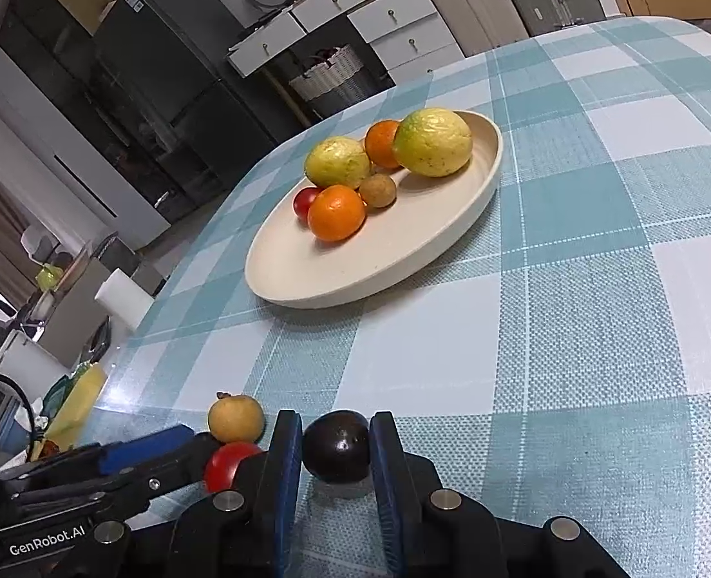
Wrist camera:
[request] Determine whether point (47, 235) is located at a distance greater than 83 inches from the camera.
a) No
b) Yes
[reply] b
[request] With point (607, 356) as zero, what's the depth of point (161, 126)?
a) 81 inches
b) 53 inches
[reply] a
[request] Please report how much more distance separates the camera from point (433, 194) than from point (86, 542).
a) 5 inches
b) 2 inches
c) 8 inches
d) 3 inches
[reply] c
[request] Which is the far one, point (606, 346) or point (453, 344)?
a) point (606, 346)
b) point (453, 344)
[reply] b
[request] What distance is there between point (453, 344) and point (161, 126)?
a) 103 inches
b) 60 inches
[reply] a
